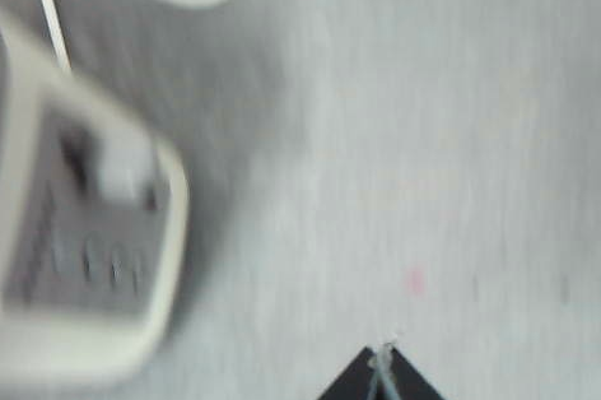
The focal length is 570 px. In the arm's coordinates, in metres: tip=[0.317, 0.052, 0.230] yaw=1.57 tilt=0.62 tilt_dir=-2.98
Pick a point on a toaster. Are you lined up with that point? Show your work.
Toaster: pixel (78, 213)
Spot straight below the gripper: (424, 379)
Error right in the picture ~ -0.142 m
Error up in the picture ~ 0.066 m
Picture right, in the arm's axes = (cos(yaw), sin(yaw)) = (cos(1.57), sin(1.57)) = (0.001, 1.000)
Picture up, in the arm's axes = (-sin(yaw), cos(yaw)) = (-1.000, 0.001)
Move = error right * picture right + error up * picture up = -0.142 * (0.001, 1.000) + 0.066 * (-1.000, 0.001) = (-0.066, -0.142) m
Target = tip + move = (0.317, 0.052) + (-0.066, -0.142) = (0.251, -0.090) m
Length of the move = sqrt((-0.066)**2 + (-0.142)**2) = 0.157 m
Lined up (within 0.02 m)? 0.157 >= 0.02, so no
